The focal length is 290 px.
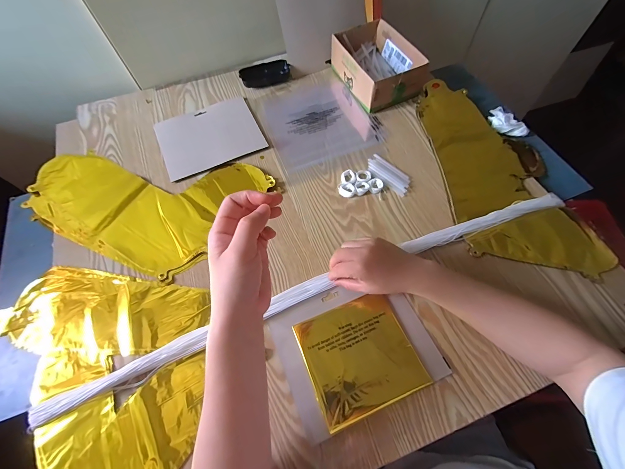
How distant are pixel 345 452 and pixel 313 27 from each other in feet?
2.545

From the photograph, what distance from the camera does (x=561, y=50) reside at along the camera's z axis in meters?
1.189

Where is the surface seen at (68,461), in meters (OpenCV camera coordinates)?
(-0.295, 0.275, 0.346)

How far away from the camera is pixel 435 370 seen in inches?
14.45

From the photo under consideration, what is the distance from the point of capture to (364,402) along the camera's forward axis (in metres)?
0.355

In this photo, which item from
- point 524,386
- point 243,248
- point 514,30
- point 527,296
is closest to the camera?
point 243,248

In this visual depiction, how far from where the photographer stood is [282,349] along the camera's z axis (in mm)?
386

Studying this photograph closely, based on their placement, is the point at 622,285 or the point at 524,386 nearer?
the point at 524,386

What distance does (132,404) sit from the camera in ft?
1.210

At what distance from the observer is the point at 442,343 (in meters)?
0.383

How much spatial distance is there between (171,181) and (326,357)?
418mm

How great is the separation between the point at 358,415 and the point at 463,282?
206 mm

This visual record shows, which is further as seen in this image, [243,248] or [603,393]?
[603,393]

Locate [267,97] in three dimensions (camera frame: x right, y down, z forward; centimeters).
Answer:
(-10.0, -30.6, 63.9)

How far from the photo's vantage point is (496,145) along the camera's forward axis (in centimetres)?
53.7

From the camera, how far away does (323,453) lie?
331mm

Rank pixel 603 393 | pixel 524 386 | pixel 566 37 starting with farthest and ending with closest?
pixel 566 37 > pixel 524 386 > pixel 603 393

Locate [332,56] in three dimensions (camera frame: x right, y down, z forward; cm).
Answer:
(4.6, -40.1, 64.4)

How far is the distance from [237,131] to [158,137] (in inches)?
6.51

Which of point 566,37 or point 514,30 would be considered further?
point 514,30

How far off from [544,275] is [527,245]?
4.8 centimetres

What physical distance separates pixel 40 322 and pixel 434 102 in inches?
31.39

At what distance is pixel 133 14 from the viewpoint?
556 mm
